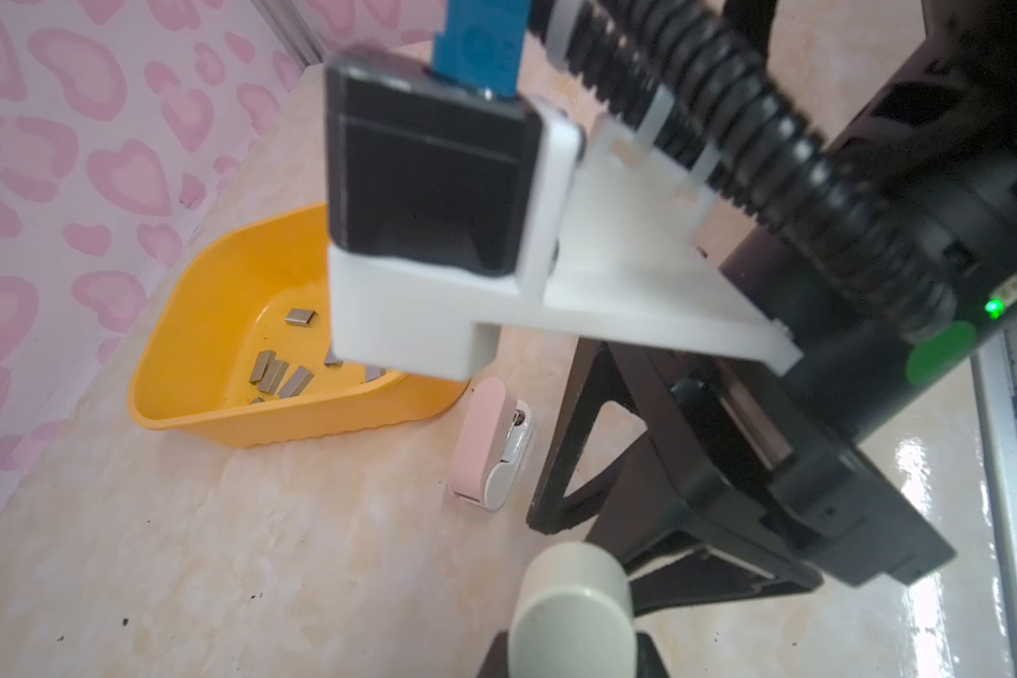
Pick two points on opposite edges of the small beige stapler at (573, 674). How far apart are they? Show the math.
Physical span: about 2.1 cm
Opposite edges: (508, 674), (635, 674)
Span in the image = 635 - 508 = 127 px
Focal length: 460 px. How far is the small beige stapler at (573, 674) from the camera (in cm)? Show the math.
Distance = focal length * physical span / span in the image = 460 * 2.1 / 127 = 7.6 cm
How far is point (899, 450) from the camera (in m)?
0.227
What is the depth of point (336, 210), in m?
0.066
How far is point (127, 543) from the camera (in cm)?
34.3
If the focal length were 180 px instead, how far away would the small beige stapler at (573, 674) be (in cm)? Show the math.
Distance = focal length * physical span / span in the image = 180 * 2.1 / 127 = 3.0 cm
